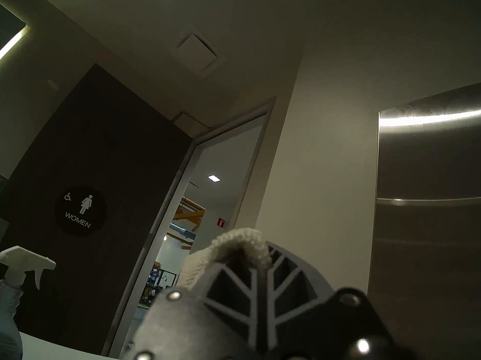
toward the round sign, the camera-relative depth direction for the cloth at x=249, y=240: farther
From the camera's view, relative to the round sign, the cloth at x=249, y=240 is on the right.
